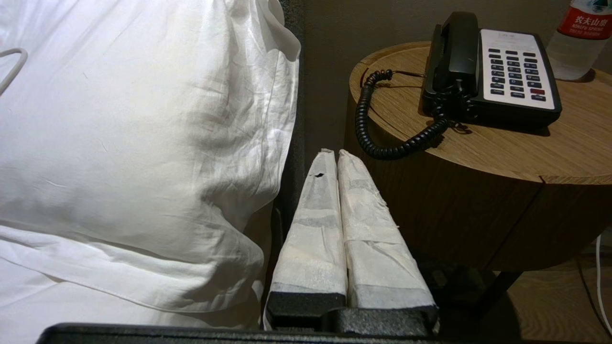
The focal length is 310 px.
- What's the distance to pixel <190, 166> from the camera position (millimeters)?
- Approximately 278 mm
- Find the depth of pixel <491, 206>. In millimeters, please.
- Approximately 346 mm
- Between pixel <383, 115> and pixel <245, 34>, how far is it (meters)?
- Approximately 0.202 m
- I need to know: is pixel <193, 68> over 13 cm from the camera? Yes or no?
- Yes
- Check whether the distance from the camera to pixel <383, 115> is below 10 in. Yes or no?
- No
